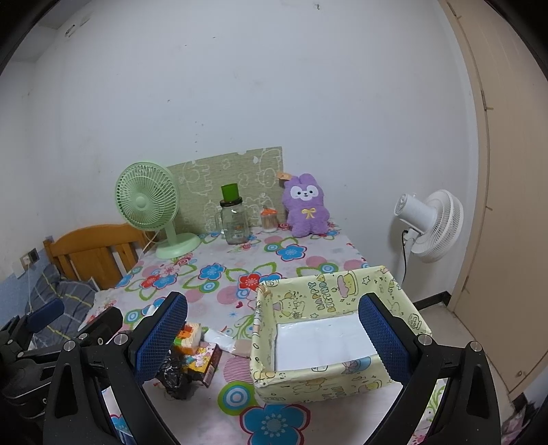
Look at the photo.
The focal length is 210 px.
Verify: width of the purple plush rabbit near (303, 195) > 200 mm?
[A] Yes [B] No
B
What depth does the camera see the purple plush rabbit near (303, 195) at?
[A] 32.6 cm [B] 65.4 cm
B
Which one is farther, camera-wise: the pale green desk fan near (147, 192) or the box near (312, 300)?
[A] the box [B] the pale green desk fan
B
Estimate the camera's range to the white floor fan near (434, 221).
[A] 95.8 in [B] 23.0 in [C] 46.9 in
B
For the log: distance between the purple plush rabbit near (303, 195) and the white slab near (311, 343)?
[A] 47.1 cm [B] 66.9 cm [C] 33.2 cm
A
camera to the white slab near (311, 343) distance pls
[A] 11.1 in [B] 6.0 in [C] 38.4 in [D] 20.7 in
A
